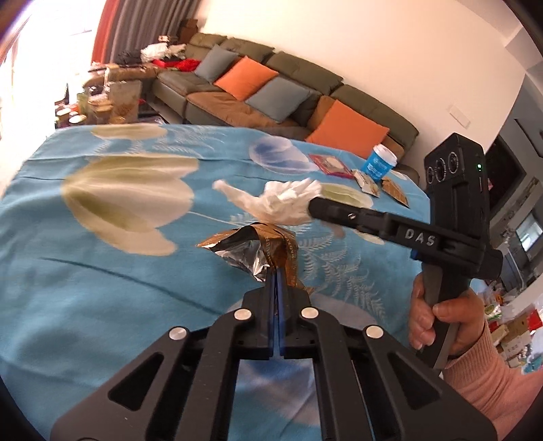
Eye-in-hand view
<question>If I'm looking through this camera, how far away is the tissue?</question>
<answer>16.0 cm</answer>
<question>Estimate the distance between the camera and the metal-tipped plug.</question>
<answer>not in frame</answer>
